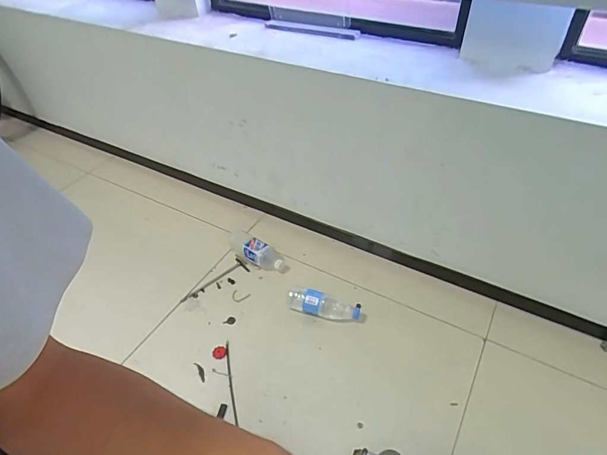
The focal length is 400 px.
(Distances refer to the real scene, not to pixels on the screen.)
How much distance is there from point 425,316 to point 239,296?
0.533 meters

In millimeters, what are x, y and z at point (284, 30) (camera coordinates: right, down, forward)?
(-50, -515, 1054)

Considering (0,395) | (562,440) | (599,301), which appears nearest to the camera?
(0,395)

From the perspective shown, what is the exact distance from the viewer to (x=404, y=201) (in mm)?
1150

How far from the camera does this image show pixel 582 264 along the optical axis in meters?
1.023

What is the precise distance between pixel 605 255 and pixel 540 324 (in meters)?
0.235

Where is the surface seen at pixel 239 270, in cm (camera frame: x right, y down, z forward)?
(-20.0, 13.5, 126.1)

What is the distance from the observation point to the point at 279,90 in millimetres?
1016

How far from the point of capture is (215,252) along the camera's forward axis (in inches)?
52.82

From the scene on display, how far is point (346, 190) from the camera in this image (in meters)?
1.233

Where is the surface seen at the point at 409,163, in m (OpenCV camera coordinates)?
(0.272, -0.165, 1.033)

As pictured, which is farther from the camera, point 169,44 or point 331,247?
point 331,247

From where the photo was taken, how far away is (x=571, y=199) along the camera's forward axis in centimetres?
94.2

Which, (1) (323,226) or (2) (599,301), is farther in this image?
(1) (323,226)

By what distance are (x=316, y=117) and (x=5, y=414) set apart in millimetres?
896

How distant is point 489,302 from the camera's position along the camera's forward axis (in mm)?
1142

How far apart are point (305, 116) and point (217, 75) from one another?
28.7 centimetres

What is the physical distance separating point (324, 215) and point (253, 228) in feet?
0.835

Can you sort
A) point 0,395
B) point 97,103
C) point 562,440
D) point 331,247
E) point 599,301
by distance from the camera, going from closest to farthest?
point 0,395
point 562,440
point 599,301
point 331,247
point 97,103

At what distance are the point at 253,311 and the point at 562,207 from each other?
83.3 centimetres

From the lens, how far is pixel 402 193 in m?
1.133

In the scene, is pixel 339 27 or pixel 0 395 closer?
pixel 0 395

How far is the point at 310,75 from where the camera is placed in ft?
3.034
